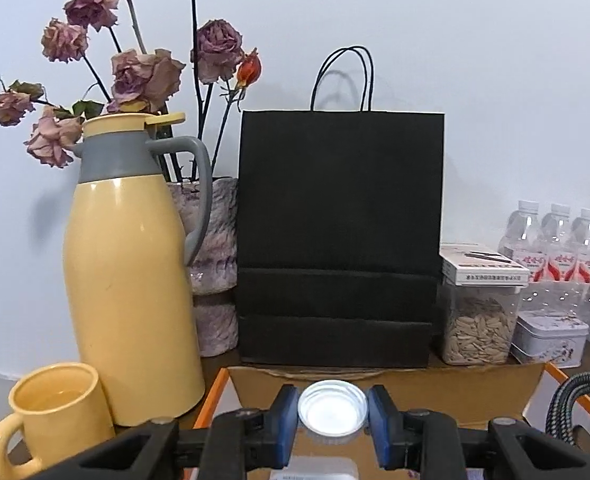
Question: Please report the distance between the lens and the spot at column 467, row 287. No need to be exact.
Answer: 44 cm

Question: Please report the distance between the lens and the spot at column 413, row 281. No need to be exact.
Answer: 46 cm

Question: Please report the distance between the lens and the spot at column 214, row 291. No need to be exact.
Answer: 53 cm

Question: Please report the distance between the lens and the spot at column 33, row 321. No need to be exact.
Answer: 68 cm

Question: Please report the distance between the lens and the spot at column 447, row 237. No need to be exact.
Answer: 59 cm

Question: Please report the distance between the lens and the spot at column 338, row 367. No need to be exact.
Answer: 50 cm

